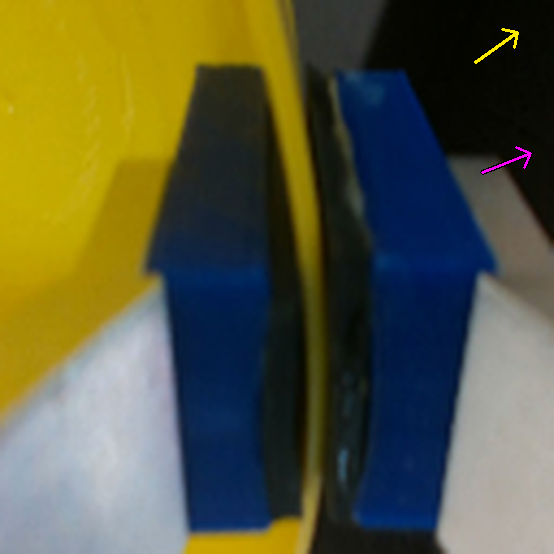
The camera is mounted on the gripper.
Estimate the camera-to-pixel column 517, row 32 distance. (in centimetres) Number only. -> 29.2
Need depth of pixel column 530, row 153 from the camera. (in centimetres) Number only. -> 31.3
